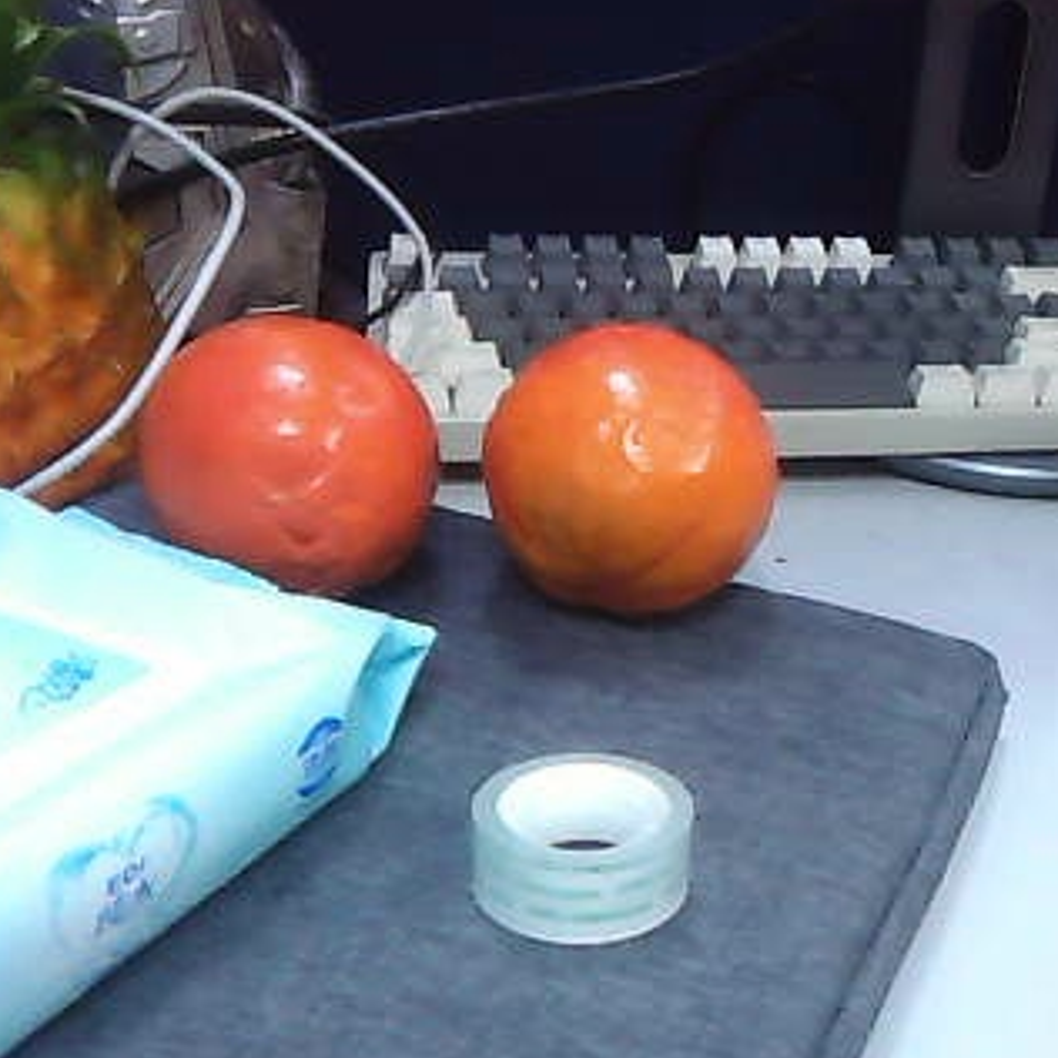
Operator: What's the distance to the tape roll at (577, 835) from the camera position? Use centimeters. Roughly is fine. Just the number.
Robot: 31
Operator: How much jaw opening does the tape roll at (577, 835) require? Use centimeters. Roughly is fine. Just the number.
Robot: 4
